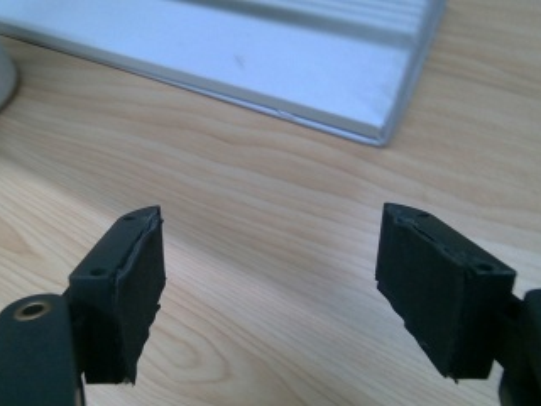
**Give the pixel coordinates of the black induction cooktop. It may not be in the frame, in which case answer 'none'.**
none

**From this vantage point, how far off is the point at (273, 378)?**
Approx. 15.0 centimetres

**Where in the image do you see a metal base plate, and how far from the camera (in centimeters)? It may not be in the frame, in which case answer 'none'.**
(237, 58), 23.5 centimetres

**how far away is the point at (256, 27) from the camera in this shot**
Approx. 25.1 centimetres

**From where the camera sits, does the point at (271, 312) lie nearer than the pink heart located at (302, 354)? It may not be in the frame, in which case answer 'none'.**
none

